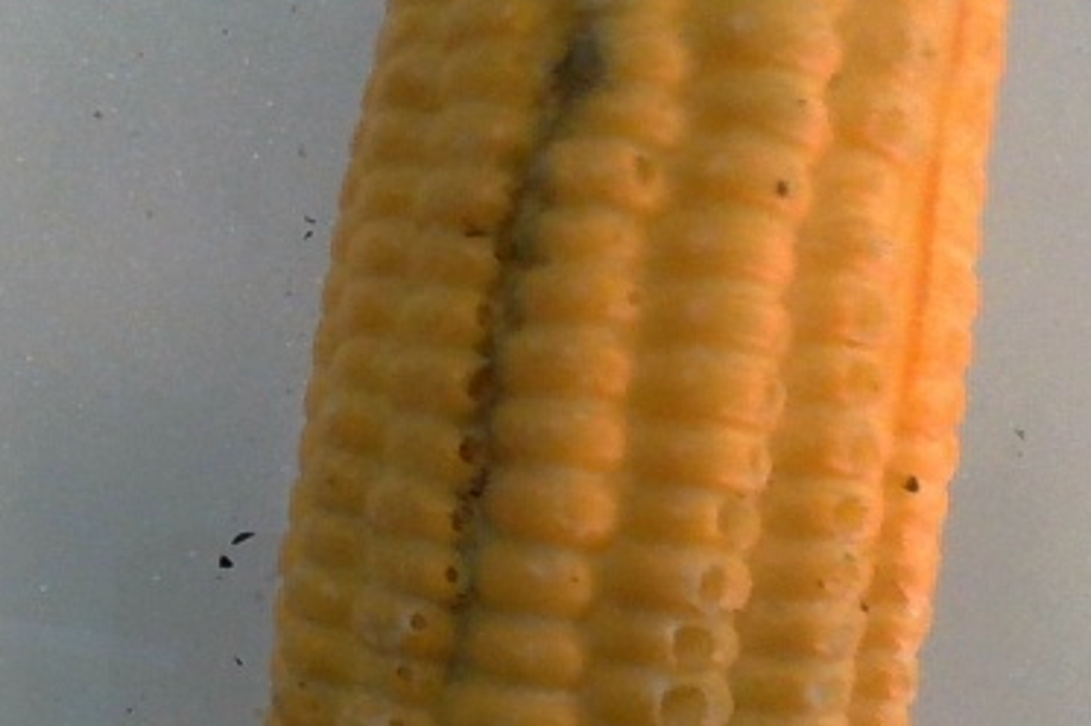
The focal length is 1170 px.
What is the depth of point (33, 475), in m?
0.119
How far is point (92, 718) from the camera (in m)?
0.122
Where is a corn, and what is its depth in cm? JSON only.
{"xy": [639, 358], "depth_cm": 6.6}
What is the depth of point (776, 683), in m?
0.068
